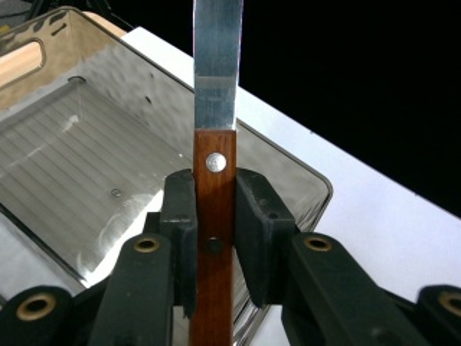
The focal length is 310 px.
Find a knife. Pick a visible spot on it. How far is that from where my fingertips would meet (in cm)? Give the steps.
Where the fingertips would meet: pixel (213, 193), depth ≈ 11.4 cm
Knife: pixel (213, 195), depth ≈ 9.4 cm
Forward = object depth - fingertip depth = 9.4 - 11.4 = -2.0 cm
Right of the fingertips ≈ -0.2 cm
Down from the fingertips ≈ -0.1 cm
Total distance = √(forward² + right² + down²) = √((-2.0)² + (-0.2)² + (-0.1)²) = 2.0 cm
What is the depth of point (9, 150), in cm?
26.7
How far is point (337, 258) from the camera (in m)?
0.064
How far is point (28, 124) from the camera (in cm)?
28.5
